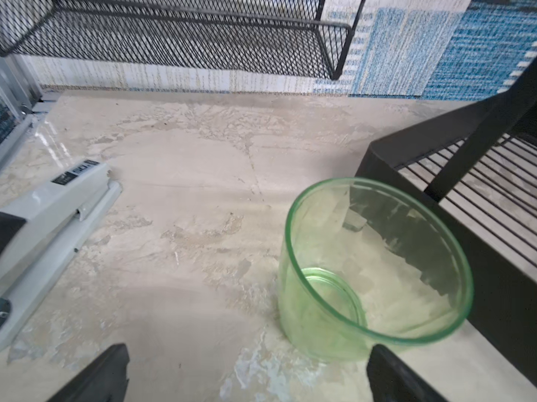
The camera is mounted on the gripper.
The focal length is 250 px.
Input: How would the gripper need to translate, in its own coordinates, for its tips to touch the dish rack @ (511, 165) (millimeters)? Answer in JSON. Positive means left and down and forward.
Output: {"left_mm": -312, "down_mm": -6, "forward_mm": 229}
